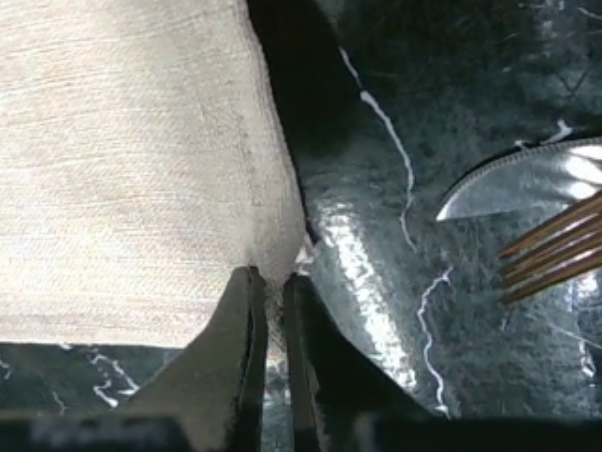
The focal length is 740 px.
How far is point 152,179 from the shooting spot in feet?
0.511

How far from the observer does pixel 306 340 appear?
10.5cm

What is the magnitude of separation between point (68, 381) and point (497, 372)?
0.135 metres

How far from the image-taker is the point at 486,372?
19.5 centimetres

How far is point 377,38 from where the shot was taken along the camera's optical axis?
133mm

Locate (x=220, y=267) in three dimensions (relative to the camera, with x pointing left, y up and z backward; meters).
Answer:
(0.018, -0.009, -0.167)

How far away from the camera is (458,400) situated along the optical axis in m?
0.206

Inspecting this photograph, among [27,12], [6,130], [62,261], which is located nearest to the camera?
[27,12]

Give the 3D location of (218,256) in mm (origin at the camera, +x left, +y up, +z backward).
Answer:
(19, -7, -165)

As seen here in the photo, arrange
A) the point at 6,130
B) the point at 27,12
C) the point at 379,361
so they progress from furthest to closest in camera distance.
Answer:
1. the point at 379,361
2. the point at 6,130
3. the point at 27,12

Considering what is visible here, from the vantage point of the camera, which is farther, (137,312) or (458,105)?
(137,312)

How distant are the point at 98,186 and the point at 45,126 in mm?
17

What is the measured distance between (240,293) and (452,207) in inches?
2.12

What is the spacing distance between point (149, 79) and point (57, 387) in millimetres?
141

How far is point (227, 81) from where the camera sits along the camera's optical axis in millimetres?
137

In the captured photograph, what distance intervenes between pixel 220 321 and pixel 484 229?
72 millimetres

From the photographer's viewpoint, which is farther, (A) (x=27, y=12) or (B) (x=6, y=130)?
(B) (x=6, y=130)

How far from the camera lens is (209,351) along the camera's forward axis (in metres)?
0.101

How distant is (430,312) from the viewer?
18.3 cm

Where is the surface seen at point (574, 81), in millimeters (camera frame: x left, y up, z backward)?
(-49, 26, -132)

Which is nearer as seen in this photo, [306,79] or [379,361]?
[306,79]

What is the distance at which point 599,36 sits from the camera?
125 mm
